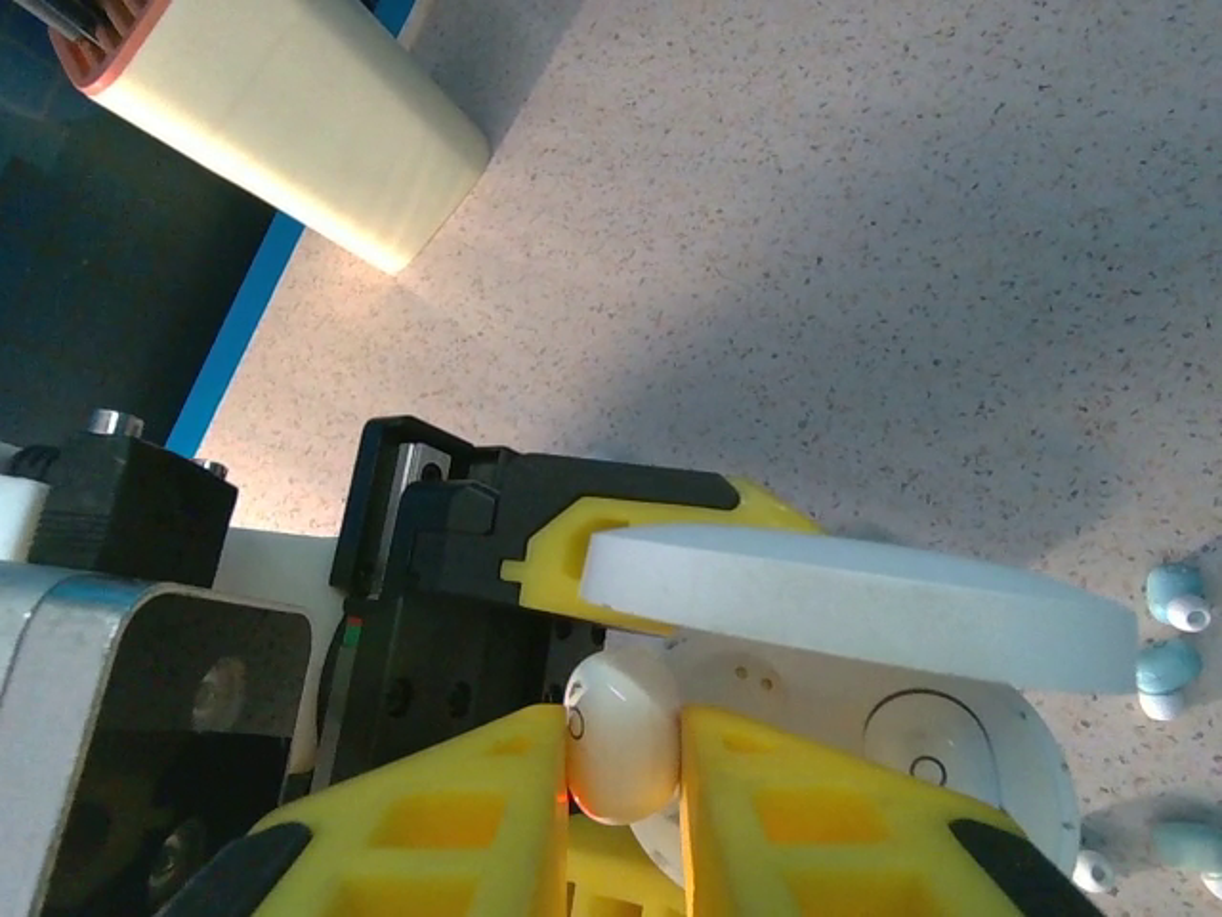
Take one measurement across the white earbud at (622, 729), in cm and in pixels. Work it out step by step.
Physical size ≈ 2.0 cm
Opposite edges: (619, 650), (627, 822)
Size in pixels = √((627 − 619)² + (822 − 650)²) = 172 px
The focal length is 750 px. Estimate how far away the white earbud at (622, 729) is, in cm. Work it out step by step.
Distance = focal length × physical size / size in pixels = 750 × 2.0 / 172 = 8.7 cm
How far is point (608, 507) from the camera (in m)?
0.12
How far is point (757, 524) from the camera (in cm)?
11.5
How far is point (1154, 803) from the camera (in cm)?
24.9
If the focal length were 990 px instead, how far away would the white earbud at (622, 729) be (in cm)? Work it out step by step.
Distance = focal length × physical size / size in pixels = 990 × 2.0 / 172 = 11.5 cm
